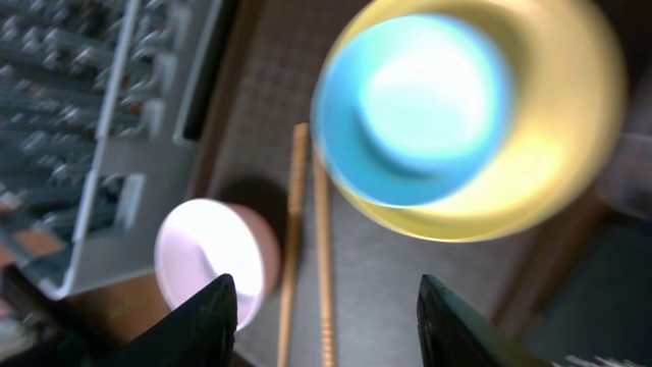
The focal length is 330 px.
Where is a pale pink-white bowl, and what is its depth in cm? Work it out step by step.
Position in the image: (216, 240)
Edges: (156, 241), (276, 279)
Size in pixels = √((276 − 156)² + (279 − 241)²) = 126 px
Physical size ≈ 11.8 cm
Depth = focal length × physical size / size in pixels = 330 × 11.8 / 126 = 30.9 cm
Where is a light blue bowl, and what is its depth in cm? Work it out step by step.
Position in the image: (413, 98)
Edges: (340, 180), (485, 35)
Size in pixels = √((485 − 340)² + (180 − 35)²) = 205 px
Physical size ≈ 14.3 cm
Depth = focal length × physical size / size in pixels = 330 × 14.3 / 205 = 23.0 cm
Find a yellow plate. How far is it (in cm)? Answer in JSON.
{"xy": [551, 34], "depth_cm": 20.8}
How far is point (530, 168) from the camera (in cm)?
22.0
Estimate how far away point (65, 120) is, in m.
0.420
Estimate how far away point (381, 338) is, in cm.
27.4
